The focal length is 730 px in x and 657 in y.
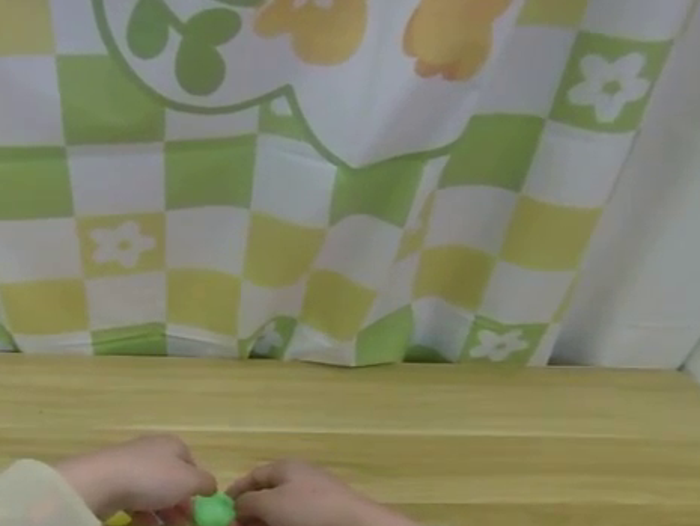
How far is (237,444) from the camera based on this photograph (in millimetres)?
601

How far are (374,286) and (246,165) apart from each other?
0.512ft

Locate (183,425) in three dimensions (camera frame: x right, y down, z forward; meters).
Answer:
(-0.145, 0.156, 0.614)

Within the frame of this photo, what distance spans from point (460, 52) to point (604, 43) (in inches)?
4.62

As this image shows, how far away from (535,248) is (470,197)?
8.0cm

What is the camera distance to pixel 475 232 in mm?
671

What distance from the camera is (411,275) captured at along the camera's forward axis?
0.713m

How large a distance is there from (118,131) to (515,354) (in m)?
0.455

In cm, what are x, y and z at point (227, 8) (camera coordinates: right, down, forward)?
(-8.1, -18.1, 50.1)

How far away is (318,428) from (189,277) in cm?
19.2

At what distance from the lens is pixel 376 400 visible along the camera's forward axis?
2.272 ft

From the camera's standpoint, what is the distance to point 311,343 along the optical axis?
0.705 meters

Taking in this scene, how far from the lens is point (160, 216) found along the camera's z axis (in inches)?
23.93

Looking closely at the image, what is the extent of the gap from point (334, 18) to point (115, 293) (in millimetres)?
311

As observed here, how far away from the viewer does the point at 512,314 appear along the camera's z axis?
0.721 metres

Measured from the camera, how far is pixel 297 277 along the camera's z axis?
2.173 ft

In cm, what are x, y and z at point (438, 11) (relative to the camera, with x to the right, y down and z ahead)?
(5.2, -16.9, 49.7)

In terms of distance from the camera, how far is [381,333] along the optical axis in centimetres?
72.2
